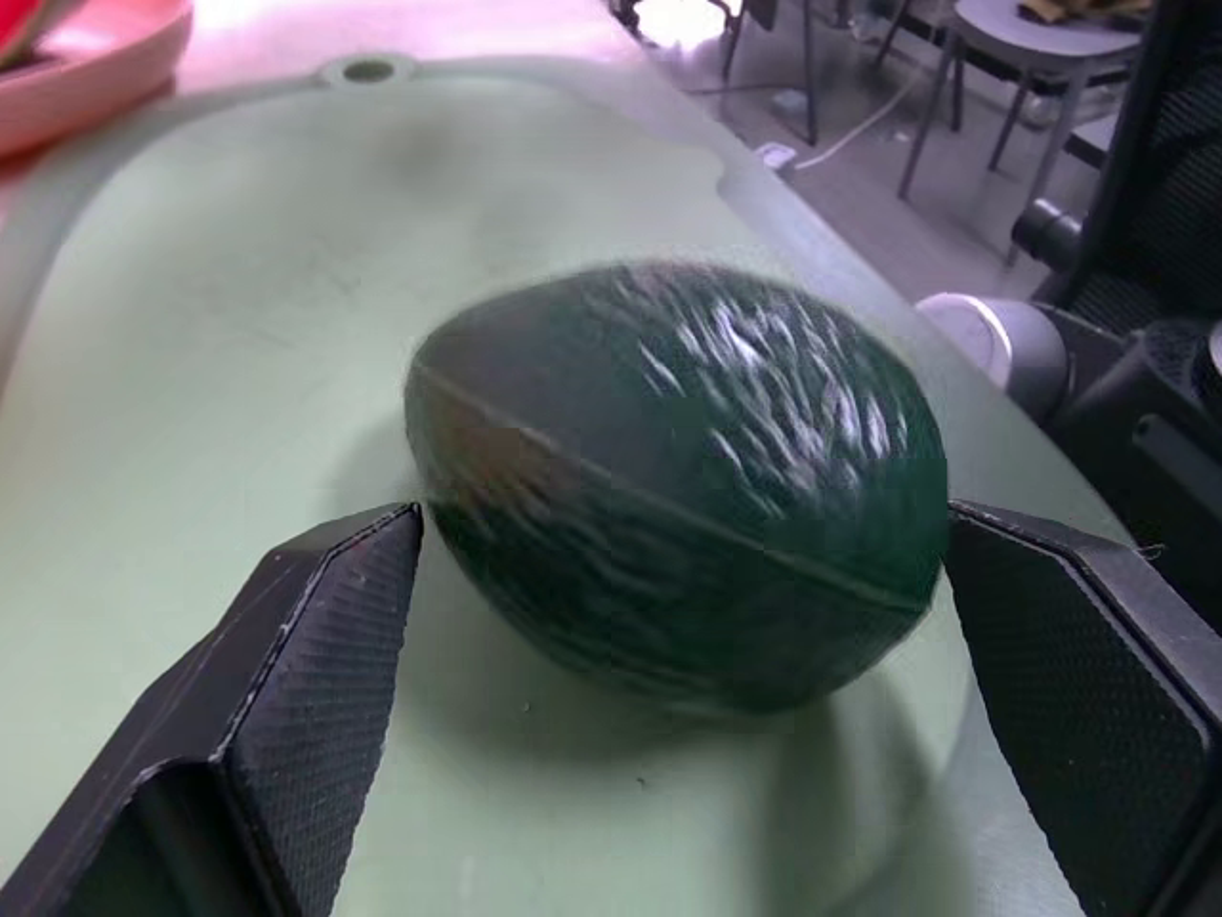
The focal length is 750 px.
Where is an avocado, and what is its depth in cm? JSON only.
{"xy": [678, 488], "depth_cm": 7.8}
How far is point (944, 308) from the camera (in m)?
0.359
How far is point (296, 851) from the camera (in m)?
0.064
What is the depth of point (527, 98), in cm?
27.0
